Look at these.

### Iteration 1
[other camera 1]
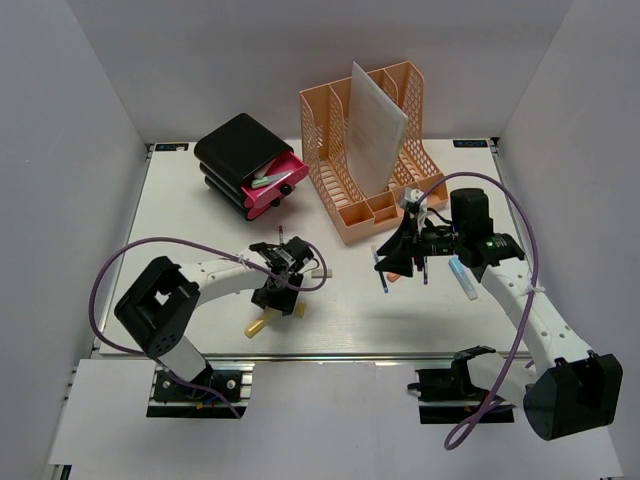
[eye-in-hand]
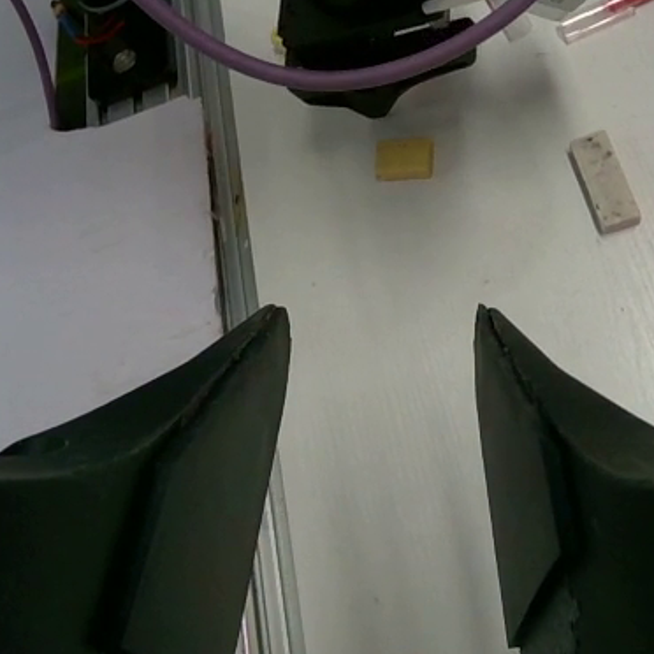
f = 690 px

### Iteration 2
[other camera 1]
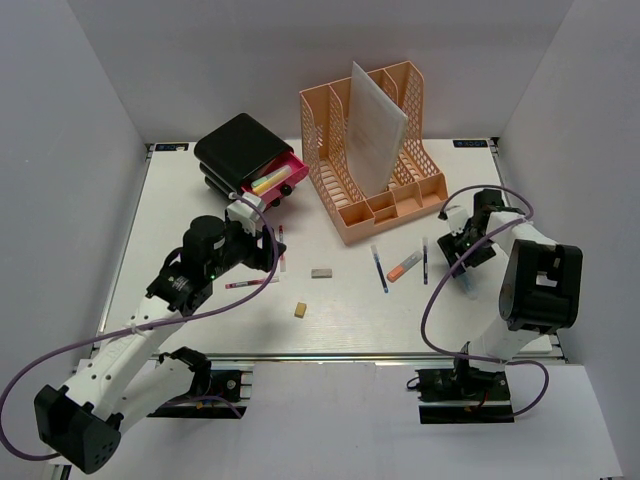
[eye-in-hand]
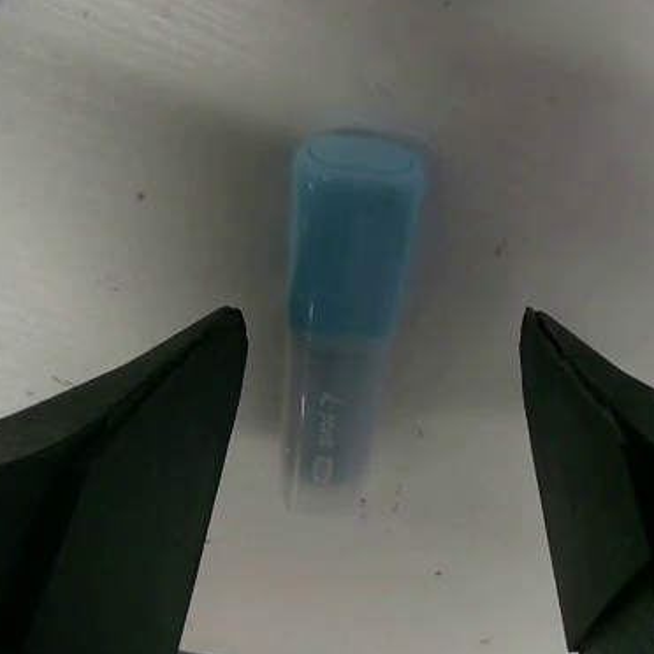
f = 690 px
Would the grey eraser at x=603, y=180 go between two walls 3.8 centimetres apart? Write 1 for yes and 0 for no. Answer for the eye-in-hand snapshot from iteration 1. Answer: 1
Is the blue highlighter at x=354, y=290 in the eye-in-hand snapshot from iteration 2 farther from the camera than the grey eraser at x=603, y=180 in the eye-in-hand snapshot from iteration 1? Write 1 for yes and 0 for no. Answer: 0
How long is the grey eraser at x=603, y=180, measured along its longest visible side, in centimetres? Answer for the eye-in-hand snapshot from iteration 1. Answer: 5.6
